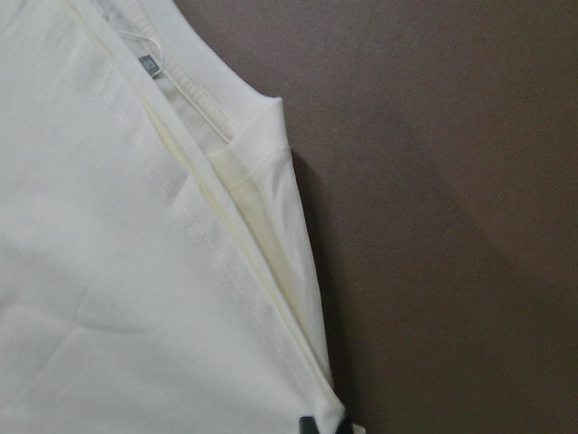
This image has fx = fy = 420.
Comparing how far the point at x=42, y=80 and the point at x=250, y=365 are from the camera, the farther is the point at x=42, y=80.
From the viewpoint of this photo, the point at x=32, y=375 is 24.0 cm away.
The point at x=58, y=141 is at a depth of 25.2 cm.
